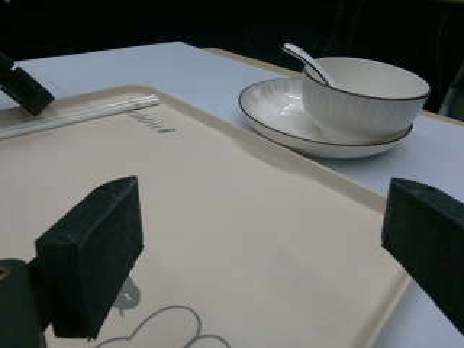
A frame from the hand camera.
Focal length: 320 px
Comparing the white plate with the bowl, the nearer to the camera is the bowl.
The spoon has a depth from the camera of 320 mm.
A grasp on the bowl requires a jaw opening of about 106 mm.
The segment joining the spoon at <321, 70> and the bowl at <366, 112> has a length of 77 mm.
